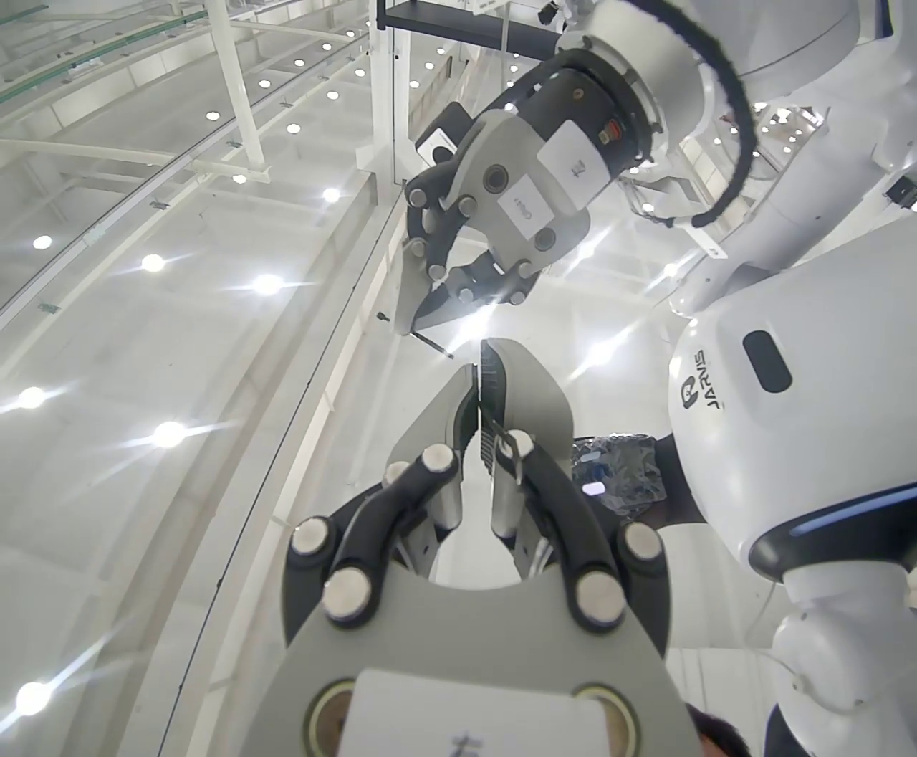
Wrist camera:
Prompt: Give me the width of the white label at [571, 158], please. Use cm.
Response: 2.1 cm

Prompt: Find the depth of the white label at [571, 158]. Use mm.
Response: 153 mm

